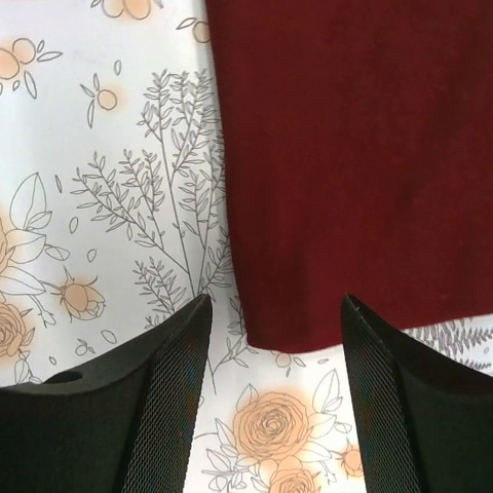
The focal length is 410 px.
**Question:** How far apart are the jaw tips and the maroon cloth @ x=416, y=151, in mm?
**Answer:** 108

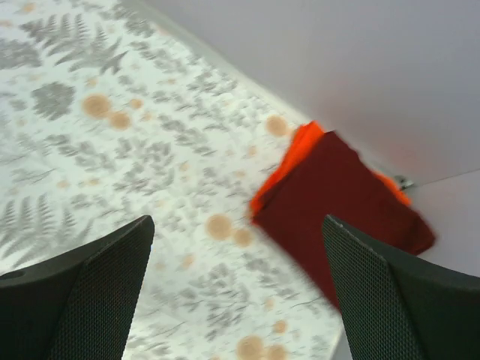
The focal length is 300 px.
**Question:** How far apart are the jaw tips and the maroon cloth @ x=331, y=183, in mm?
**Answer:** 353

